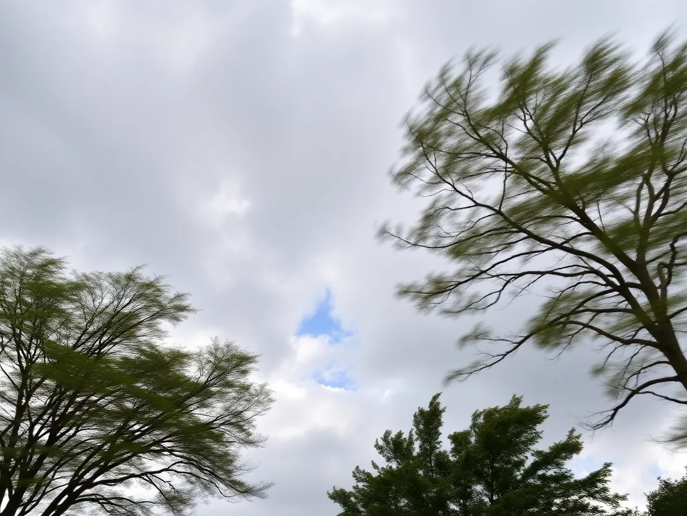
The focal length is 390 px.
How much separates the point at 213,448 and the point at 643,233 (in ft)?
40.8

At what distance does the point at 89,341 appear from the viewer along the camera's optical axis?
37.9ft

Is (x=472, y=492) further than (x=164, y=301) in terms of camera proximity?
No

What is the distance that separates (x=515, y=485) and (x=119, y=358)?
11.7 metres

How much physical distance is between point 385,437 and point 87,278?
11.1m

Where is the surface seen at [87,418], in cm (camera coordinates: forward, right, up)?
(1032, -678, -424)

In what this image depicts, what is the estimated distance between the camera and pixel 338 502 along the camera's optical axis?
1308 centimetres

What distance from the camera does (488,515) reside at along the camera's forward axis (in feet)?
31.0

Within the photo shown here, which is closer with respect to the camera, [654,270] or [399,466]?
[654,270]

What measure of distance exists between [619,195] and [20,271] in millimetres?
13987

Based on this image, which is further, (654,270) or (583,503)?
(583,503)

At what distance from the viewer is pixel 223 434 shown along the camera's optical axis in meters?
12.4

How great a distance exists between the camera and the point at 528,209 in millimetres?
5771

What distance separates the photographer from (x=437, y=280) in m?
6.83

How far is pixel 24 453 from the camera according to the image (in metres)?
9.46

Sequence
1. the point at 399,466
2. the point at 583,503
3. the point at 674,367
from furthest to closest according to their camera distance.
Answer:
the point at 399,466 → the point at 583,503 → the point at 674,367

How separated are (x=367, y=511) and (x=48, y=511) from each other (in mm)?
8703

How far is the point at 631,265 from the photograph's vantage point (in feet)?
17.2

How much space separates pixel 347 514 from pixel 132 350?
8494 mm

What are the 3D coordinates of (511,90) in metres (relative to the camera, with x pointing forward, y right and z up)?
(5.96, 2.55, 2.53)

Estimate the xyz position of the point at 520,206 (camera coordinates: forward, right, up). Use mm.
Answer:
(5852, 2628, 772)

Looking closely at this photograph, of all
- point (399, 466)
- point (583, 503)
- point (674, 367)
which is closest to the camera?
point (674, 367)

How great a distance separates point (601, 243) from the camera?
5.29m
